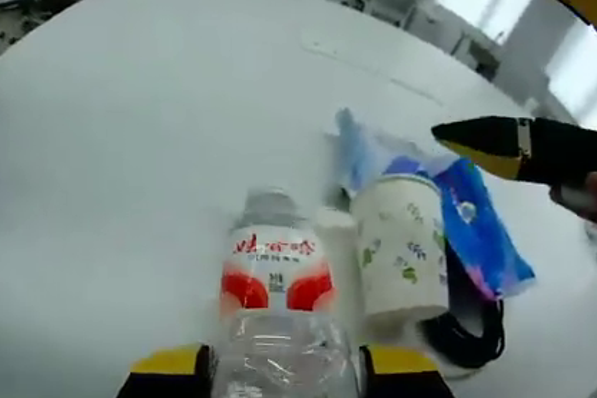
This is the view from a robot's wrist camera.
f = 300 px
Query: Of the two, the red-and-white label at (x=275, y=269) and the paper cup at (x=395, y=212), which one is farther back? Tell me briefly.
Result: I'd go with the paper cup.
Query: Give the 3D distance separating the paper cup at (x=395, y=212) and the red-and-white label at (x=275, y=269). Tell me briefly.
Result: I get 10.9 cm.
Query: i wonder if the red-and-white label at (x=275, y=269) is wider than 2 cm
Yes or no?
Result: Yes
